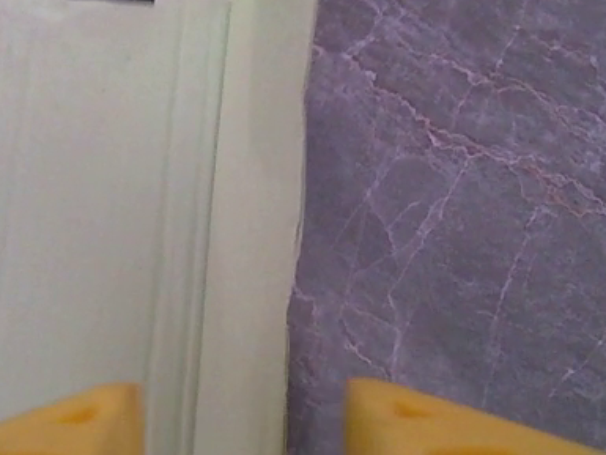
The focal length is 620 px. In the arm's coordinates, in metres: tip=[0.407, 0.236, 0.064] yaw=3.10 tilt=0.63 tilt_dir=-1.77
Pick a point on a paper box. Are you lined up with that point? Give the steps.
Paper box: pixel (18, 188)
Spot straight below the gripper: (217, 367)
Gap right in the picture ~ -0.046 m
Gap up in the picture ~ 0.040 m
Picture right, in the arm's axes = (cos(yaw), sin(yaw)) = (cos(3.10), sin(3.10)) = (-0.999, 0.042)
Picture up, in the arm's axes = (-sin(yaw), cos(yaw)) = (-0.042, -0.999)
Move = gap right * picture right + gap up * picture up = -0.046 * (-0.999, 0.042) + 0.040 * (-0.042, -0.999) = (0.044, -0.042) m
Goal = tip + move = (0.407, 0.236) + (0.044, -0.042) = (0.451, 0.194) m
Distance to move = sqrt(0.044**2 + (-0.042)**2) = 0.061 m
Lined up (within 0.02 m)? 0.061 >= 0.02, so no
